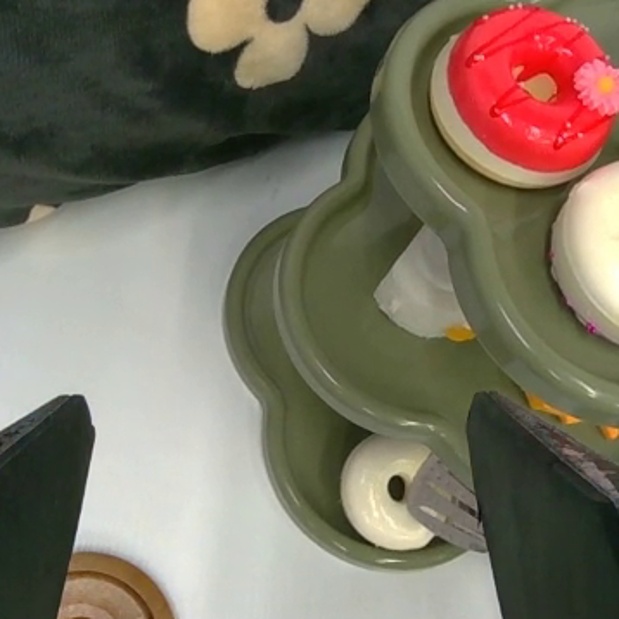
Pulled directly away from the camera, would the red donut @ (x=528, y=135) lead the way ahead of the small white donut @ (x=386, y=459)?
No
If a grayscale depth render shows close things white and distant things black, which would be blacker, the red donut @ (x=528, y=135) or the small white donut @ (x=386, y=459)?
The small white donut
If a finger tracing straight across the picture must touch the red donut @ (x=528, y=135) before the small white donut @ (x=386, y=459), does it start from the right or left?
Right
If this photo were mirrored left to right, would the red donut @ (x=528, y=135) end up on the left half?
Yes
